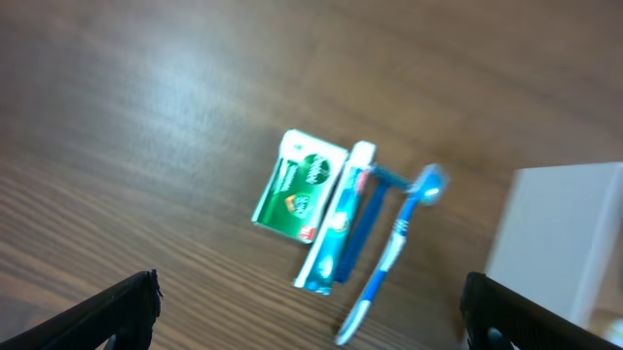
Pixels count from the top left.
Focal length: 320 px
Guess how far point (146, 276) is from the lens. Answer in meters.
approx. 0.090 m

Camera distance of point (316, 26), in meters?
approx. 0.307 m

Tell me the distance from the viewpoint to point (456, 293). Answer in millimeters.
approx. 309 mm

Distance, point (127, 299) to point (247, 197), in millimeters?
approx. 217 mm

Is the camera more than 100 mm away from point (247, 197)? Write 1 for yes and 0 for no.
1

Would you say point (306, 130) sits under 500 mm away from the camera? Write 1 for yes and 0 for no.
1

